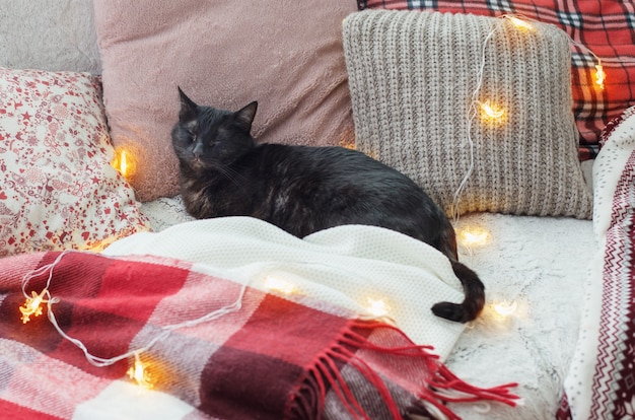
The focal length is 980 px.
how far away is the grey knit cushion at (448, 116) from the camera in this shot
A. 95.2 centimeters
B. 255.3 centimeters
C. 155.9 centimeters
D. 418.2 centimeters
C. 155.9 centimeters
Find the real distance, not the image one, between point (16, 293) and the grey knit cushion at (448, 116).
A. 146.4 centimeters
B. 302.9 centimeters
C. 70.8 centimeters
C. 70.8 centimeters
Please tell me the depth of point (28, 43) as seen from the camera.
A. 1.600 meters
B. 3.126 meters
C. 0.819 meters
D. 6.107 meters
A. 1.600 meters
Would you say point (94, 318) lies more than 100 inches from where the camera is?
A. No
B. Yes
A. No
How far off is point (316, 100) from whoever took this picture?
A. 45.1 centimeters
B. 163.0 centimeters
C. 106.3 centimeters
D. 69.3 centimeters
B. 163.0 centimeters
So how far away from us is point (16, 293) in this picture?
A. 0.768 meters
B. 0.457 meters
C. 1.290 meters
C. 1.290 meters
